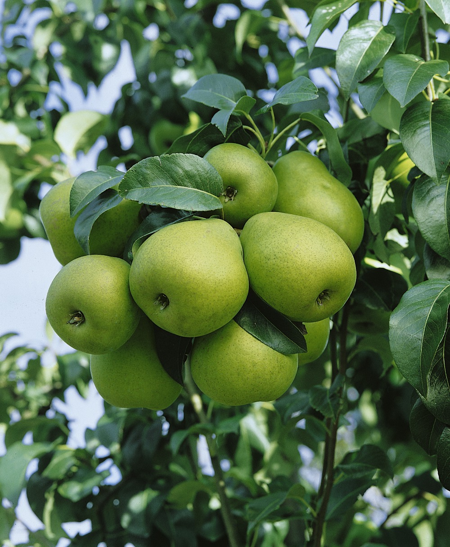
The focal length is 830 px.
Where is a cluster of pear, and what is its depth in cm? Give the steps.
Pixel: (208, 281)
Opposite edges: (60, 336), (363, 222)
Size in the image = √((363 - 60)² + (336 - 222)²) = 324 px
Actual size ≈ 20.3 cm
Depth = focal length · actual size / size in the image = 830 · 20.3 / 324 = 52.0 cm
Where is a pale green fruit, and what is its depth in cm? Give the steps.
Pixel: (190, 276)
Opposite edges: (147, 314), (236, 236)
Size in the image = √((236 - 147)² + (314 - 236)²) = 118 px
Actual size ≈ 7.1 cm
Depth = focal length · actual size / size in the image = 830 · 7.1 / 118 = 49.9 cm
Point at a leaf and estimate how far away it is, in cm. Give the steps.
Pixel: (173, 183)
Opposite edges: (122, 179), (222, 186)
Size in the image = √((222 - 122)² + (186 - 179)²) = 100 px
Actual size ≈ 6.4 cm
Depth = focal length · actual size / size in the image = 830 · 6.4 / 100 = 53.1 cm
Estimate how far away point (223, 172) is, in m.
0.545
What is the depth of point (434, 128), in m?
0.566
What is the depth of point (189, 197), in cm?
51.9
